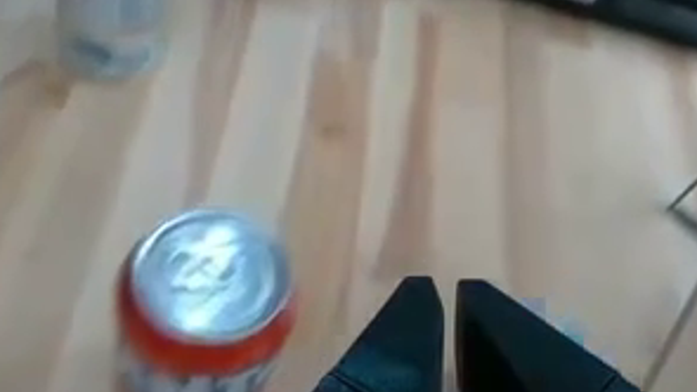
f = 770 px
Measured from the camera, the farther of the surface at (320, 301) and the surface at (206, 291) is the surface at (320, 301).
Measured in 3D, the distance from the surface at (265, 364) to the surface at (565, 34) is 42.6 cm.
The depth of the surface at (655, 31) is 62.7 cm.
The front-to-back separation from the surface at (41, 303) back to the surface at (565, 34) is 22.7 cm.
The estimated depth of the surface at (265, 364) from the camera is 28.3 cm.
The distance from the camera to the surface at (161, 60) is 48.3 cm.
